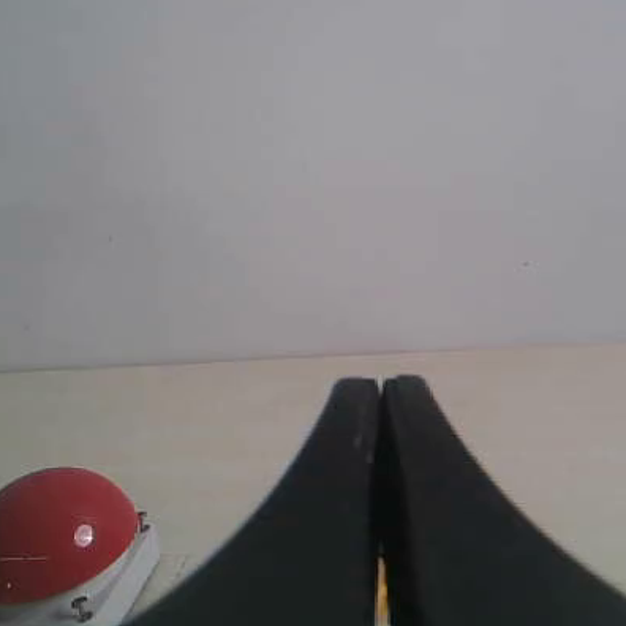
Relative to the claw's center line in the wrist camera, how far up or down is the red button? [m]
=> 0.220 m down
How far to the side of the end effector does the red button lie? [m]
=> 0.166 m to the left
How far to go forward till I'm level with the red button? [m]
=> 0.218 m
